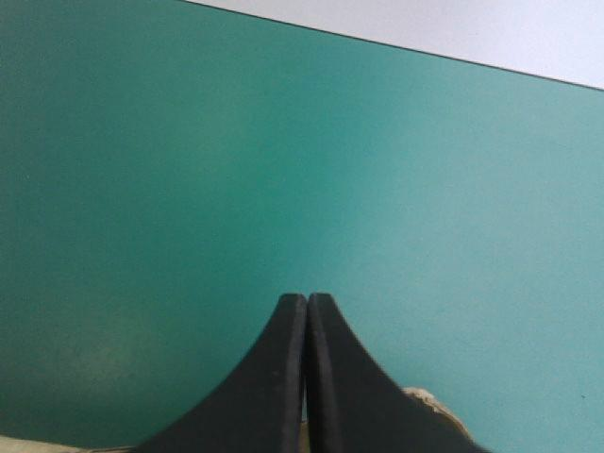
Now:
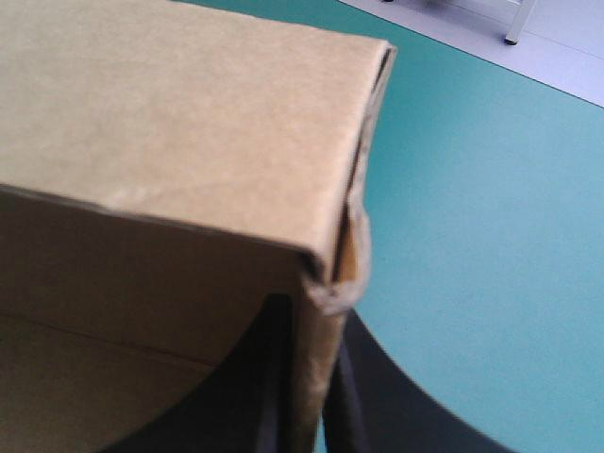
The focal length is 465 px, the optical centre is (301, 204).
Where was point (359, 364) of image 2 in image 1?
on the gripper
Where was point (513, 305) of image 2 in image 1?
[422, 364]
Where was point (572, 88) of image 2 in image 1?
[486, 50]
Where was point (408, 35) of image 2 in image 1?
[298, 37]
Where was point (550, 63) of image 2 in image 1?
[462, 17]
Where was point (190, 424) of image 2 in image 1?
on the gripper
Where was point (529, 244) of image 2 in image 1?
[436, 288]
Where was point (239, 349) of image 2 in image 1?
on the gripper
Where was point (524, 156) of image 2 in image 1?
[429, 173]
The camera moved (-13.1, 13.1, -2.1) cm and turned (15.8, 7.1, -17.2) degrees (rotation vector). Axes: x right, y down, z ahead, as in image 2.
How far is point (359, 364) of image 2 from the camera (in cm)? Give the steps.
In image 1: it moves with the camera, so can't triangulate
Estimated depth ≈ 8.5 cm
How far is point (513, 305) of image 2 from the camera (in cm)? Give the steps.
In image 1: (422, 364)
Lens distortion: small
With the camera's turn undone = (422, 364) rotated by (-15.8, -7.1, 17.2) degrees = (296, 546)
Parallax in y = 546 - 305 = 241 px
Pixels from centre = 546 - 204 = 342 px
Depth = (focal length * move down - pixels from centre * move ahead) / parallax = (465 * 13.1 - 342 * (-2.1)) / 241 = (6091.5 - (-718.2)) / 241 = 6809.7 / 241 = 28.3 cm
